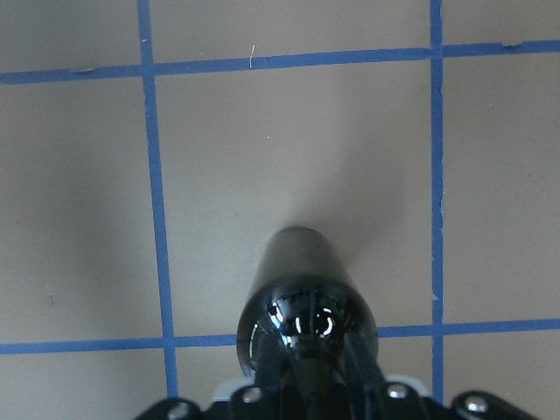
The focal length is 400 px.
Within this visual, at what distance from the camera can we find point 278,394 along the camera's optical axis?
0.118 metres

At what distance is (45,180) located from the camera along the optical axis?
35.1 centimetres

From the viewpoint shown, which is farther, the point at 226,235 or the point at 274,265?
the point at 226,235

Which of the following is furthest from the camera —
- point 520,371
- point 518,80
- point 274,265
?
point 520,371

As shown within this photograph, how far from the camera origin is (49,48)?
339 millimetres

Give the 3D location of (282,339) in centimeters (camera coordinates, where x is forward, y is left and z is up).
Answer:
(17.5, 0.1, -5.7)

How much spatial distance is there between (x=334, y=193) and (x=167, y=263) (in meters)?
0.159

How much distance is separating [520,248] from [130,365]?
36.2 cm

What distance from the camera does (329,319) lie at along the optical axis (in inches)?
7.17

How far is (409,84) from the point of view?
1.107 feet

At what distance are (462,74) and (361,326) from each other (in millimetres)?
247

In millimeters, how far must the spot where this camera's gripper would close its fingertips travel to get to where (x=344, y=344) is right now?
16

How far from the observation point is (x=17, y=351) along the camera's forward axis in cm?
36.8

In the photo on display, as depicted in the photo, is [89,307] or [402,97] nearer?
[402,97]

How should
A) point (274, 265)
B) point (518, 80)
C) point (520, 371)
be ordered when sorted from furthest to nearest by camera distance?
point (520, 371)
point (518, 80)
point (274, 265)

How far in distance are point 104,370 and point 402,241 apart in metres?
0.293

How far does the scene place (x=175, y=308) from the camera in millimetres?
361

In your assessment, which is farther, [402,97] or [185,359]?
[185,359]

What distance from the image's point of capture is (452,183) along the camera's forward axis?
0.346 m

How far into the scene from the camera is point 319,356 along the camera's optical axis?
0.516 feet

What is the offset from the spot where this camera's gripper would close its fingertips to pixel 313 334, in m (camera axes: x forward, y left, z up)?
(0.012, -0.001, 0.006)

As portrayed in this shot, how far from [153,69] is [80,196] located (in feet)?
0.415

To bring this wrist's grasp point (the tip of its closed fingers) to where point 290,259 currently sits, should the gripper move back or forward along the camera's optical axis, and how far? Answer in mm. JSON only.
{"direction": "forward", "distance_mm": 85}

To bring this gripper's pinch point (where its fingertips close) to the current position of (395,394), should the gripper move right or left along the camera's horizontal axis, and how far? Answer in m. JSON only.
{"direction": "right", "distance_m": 0.020}

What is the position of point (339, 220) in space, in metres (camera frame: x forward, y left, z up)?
(0.351, -0.047, -0.012)

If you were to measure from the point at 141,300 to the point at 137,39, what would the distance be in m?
0.225

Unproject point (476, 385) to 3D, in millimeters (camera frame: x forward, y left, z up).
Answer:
(364, -173, -161)
